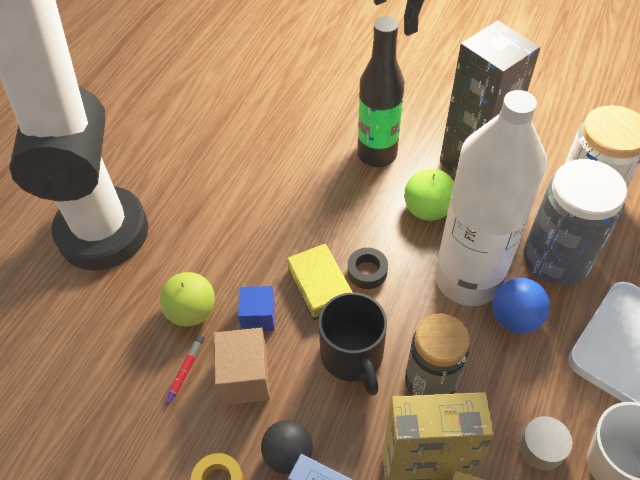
1. the jar at <574, 221>, width
In cm, please. Roughly is fine.
around 8cm
2. How long do you think the jar at <574, 221> is (cm)? Roughly is fine.
around 17cm
3. Quick check: width of the bottle at <491, 202> (cm)? Roughly is fine.
around 9cm
4. What's the distance between the pen at <185, 368> and the bottle at <491, 202> (cm)? Roughly is fine.
around 41cm
5. Could you work out the distance between the jar at <574, 221> and the block at <257, 308> (cm)? Roughly is fine.
around 38cm
6. Guess how far the jar at <574, 221> is from the lens. In cm, please. Roughly is fine.
around 78cm
